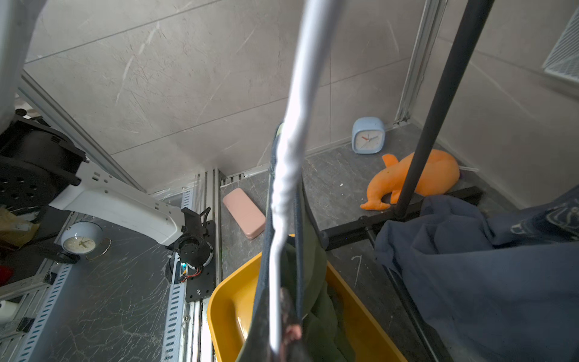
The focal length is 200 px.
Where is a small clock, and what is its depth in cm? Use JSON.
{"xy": [368, 133], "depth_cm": 59.8}
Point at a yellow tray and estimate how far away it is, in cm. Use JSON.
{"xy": [230, 309], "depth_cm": 43.9}
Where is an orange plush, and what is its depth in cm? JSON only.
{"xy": [441, 174], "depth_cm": 46.3}
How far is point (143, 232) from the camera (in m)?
0.38
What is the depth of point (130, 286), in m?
0.53
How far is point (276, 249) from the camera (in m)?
0.07
